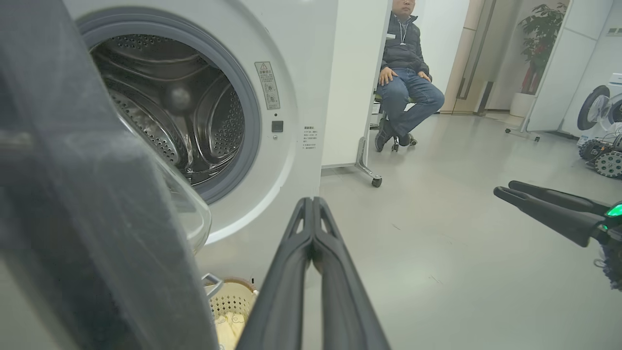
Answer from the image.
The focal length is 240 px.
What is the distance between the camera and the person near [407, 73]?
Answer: That's 1.78 meters.
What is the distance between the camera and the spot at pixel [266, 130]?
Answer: That's 0.43 meters.
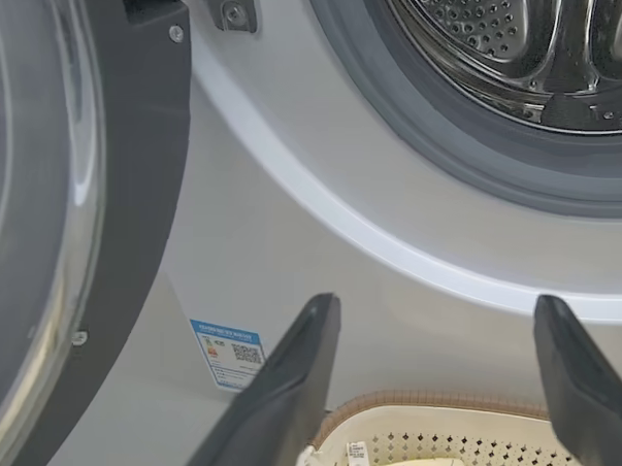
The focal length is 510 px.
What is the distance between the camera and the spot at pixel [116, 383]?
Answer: That's 0.60 meters.
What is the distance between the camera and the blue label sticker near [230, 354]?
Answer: That's 0.49 meters.
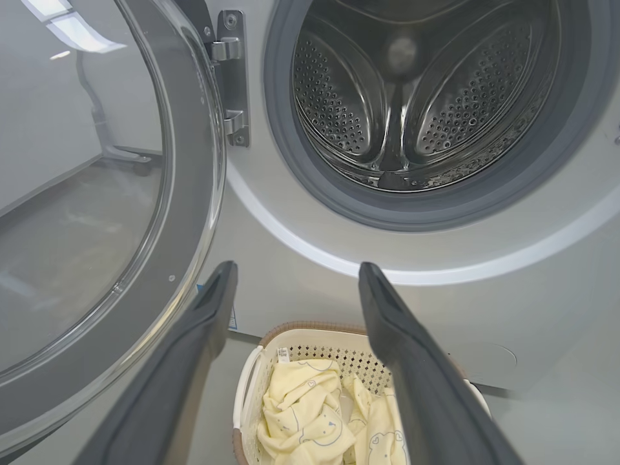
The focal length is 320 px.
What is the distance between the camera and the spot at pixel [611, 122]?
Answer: That's 0.29 meters.
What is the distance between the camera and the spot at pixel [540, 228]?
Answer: That's 0.37 meters.
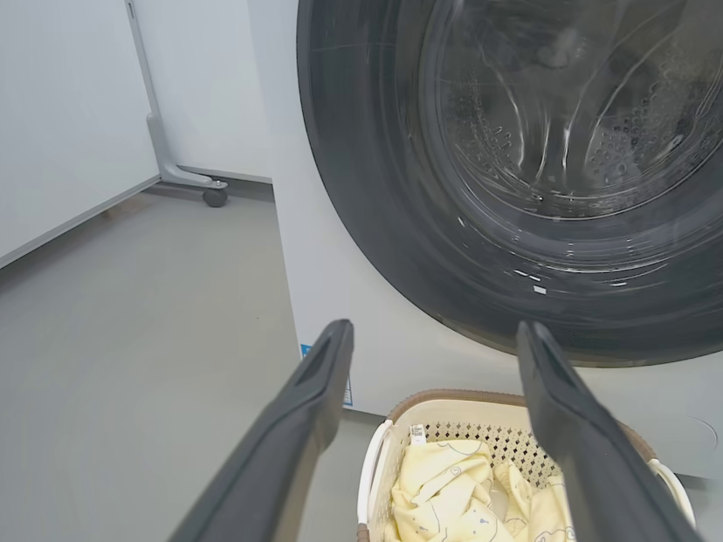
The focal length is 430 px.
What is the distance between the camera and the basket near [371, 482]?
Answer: That's 0.41 meters.
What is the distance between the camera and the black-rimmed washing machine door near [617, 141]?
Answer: That's 0.36 meters.
